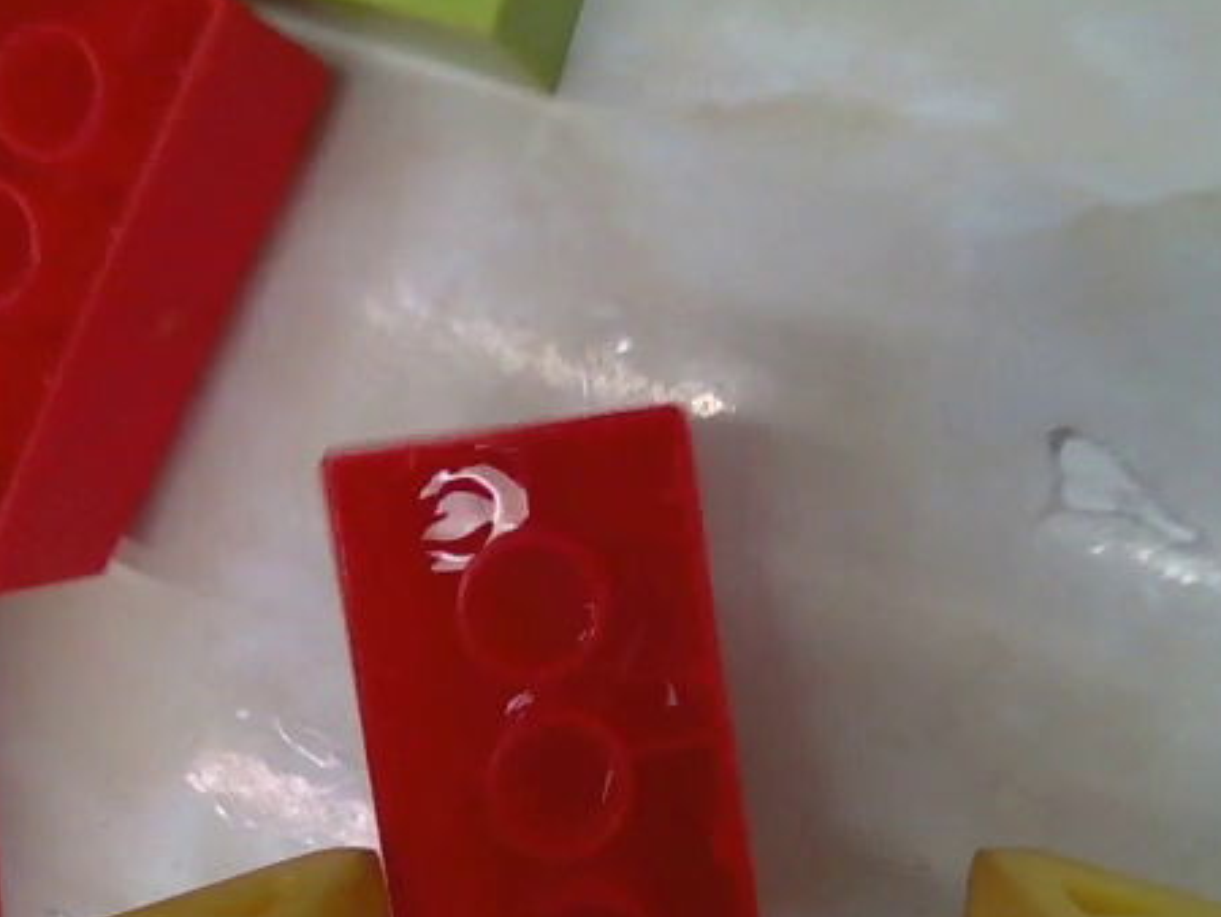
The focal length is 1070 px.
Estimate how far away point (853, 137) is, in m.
0.109
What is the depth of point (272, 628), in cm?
12.4
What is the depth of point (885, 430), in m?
0.110
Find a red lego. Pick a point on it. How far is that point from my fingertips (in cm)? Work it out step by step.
Where the fingertips would meet: pixel (677, 903), depth: about 9.3 cm
Red lego: pixel (527, 590), depth: about 8.8 cm
Ahead = object depth - fingertip depth = 8.8 - 9.3 = -0.5 cm
Right of the fingertips: about -1.2 cm
Down from the fingertips: about -2.8 cm
Total distance = sqrt(ahead^2 + right^2 + down^2) = sqrt((-0.5)^2 + (-1.2)^2 + (-2.8)^2) = 3.1 cm
